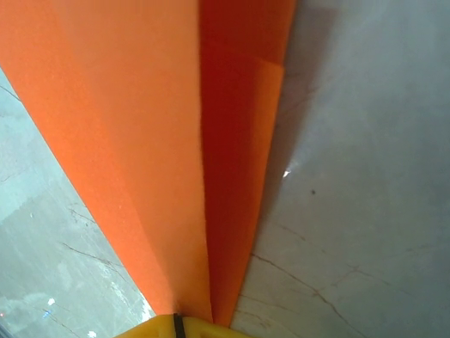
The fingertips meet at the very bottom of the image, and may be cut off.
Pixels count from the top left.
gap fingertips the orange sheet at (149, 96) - 6.4 centimetres
